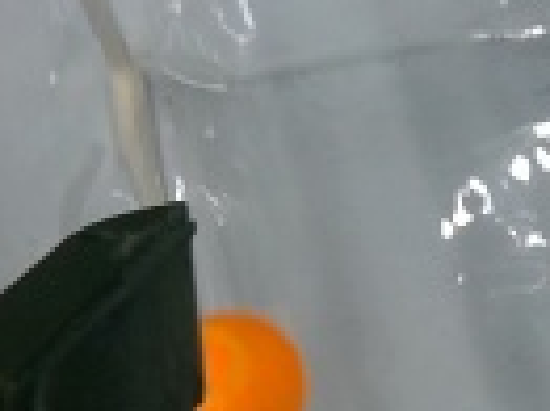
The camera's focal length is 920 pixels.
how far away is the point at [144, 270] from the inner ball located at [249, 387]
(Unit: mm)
That's roughly 201 millimetres.
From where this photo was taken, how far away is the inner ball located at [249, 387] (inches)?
The camera is 11.1 inches from the inner ball located at [249, 387].
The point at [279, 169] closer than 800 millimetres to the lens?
yep
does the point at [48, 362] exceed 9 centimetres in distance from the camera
nope
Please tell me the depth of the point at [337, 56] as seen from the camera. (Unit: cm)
Somewhere near 35.8 centimetres.
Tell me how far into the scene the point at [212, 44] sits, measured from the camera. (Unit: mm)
362 millimetres from the camera.
